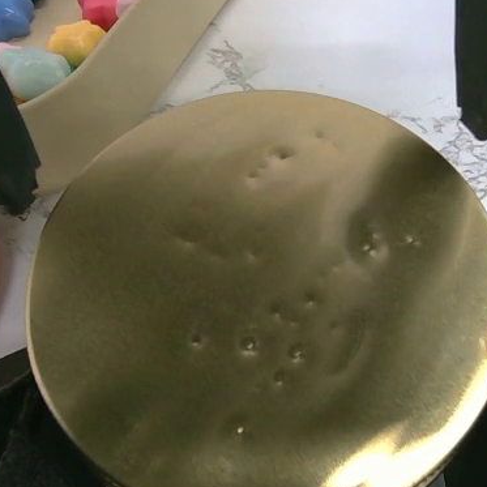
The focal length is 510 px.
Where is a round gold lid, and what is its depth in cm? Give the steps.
Location: (269, 310)
Endpoints: (92, 460), (452, 166)
Span in pixels = sqrt((452 - 92)^2 + (460 - 166)^2) = 465 px
Physical span ≈ 7.8 cm
Distance from the camera = focal length * physical span / span in pixels = 510 * 7.8 / 465 = 8.6 cm
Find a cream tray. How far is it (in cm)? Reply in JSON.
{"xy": [146, 62], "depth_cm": 17.5}
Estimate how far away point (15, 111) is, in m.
0.098
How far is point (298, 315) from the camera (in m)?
0.082
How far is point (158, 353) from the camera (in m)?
0.079
